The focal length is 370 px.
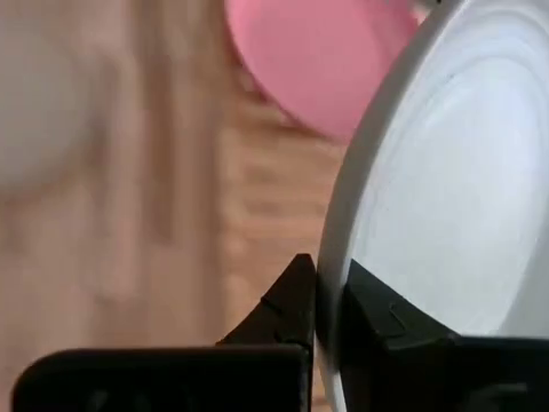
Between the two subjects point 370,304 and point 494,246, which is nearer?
point 370,304

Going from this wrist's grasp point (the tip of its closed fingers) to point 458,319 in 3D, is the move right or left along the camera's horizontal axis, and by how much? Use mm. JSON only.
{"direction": "right", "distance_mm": 64}

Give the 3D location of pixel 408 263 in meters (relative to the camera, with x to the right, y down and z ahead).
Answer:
(0.048, 0.020, 0.130)

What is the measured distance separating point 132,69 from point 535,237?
1.434 ft

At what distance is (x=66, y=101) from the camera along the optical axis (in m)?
0.405

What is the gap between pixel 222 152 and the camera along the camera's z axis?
458 millimetres

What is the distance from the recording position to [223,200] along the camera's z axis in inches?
17.39

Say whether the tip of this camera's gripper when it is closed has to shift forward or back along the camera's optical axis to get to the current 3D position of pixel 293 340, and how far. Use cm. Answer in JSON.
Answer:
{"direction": "back", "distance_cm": 4.9}

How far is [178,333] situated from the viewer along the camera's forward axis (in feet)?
1.262

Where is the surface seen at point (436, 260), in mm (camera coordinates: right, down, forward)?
(61, 21, 138)

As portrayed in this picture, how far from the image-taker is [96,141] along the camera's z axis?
0.405 meters

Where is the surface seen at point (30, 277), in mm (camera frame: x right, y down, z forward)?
(-228, 67, 349)

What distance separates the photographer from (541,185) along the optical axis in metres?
0.163

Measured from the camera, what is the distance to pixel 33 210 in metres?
0.365

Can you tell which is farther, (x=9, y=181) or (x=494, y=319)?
(x=9, y=181)

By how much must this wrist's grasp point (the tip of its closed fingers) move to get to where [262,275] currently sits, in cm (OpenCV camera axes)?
(-2.7, 6.2, 32.7)

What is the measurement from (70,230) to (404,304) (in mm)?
378

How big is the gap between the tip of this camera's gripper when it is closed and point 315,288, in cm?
2.4

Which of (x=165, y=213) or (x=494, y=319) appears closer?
(x=494, y=319)

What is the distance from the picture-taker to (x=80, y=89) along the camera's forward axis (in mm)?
413

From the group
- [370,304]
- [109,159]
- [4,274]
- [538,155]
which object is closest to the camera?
[370,304]

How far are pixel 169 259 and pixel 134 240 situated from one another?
0.135 ft

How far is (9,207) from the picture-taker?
358mm

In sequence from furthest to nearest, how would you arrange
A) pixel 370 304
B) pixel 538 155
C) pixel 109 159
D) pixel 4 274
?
pixel 109 159 > pixel 4 274 > pixel 538 155 > pixel 370 304

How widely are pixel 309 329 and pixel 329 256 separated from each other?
25 millimetres

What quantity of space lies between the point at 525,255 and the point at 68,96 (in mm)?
440

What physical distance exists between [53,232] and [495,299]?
0.377 meters
